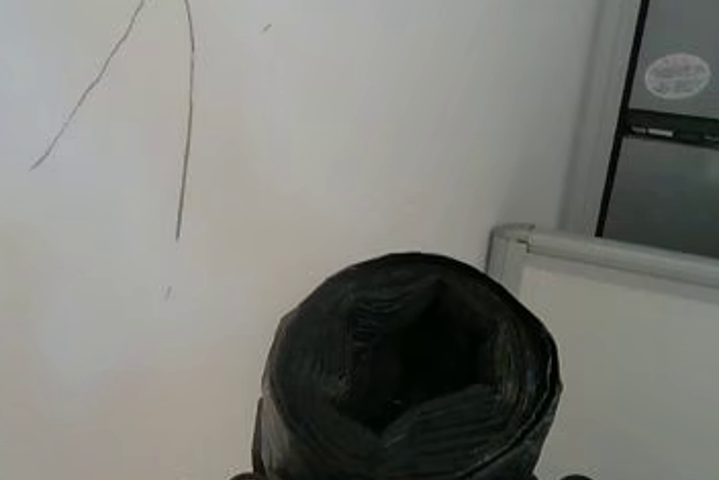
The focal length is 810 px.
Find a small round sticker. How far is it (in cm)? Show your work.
Pixel: (675, 76)
Opposite edges: (644, 76), (709, 76)
Span in the image = 709 - 644 = 65 px
True span ~ 7.5 cm
Distance from the camera = focal length * true span / span in the image = 810 * 7.5 / 65 = 93.5 cm
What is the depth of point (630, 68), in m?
0.976
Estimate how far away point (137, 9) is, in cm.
27.7
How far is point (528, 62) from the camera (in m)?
0.706
